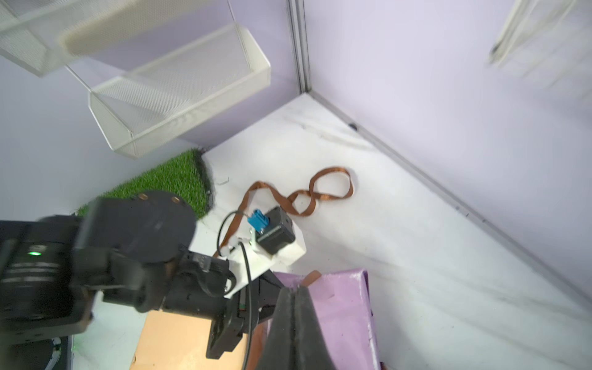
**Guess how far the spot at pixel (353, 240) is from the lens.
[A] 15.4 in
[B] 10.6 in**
[A] 15.4 in

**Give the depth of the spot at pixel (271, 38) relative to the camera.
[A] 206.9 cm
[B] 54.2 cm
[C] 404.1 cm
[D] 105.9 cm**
[B] 54.2 cm

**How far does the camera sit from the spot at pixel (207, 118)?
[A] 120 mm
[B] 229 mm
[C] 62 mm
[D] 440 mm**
[D] 440 mm

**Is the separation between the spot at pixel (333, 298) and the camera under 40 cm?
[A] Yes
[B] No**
[A] Yes

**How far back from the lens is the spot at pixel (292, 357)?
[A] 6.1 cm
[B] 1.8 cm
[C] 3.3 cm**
[A] 6.1 cm

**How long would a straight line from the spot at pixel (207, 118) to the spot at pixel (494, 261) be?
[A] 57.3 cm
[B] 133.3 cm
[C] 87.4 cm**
[A] 57.3 cm

